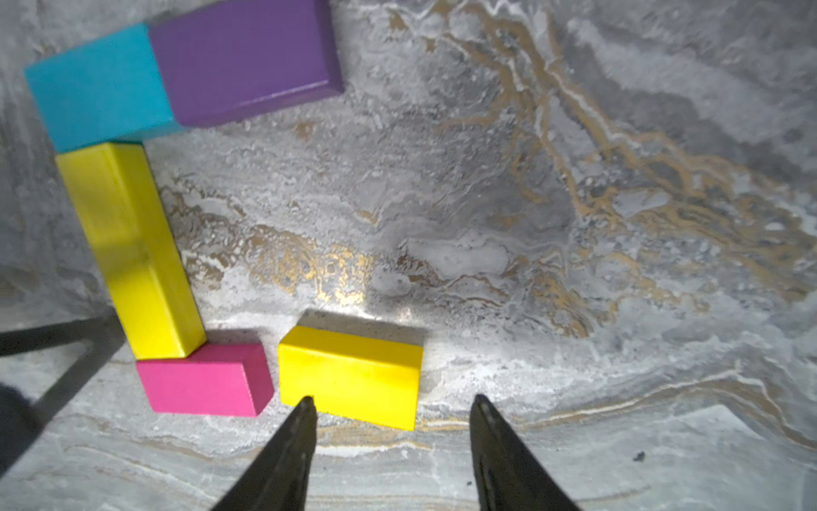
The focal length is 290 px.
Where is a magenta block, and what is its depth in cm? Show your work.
Location: (219, 382)
Edge pixels: (141, 378), (271, 380)
Apparent size = √((271 − 141)² + (380 − 378)²) = 130 px
Physical size ≈ 6.3 cm
Depth = focal length × physical size ÷ apparent size = 290 × 6.3 ÷ 130 = 14.1 cm
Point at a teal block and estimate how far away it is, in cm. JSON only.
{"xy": [98, 89], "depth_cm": 10.6}
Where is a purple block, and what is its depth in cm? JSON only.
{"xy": [245, 55], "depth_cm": 9.4}
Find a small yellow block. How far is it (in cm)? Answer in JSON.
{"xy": [106, 171], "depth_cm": 11.5}
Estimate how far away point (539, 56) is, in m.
0.09
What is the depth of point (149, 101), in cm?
10.4
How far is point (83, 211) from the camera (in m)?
0.12
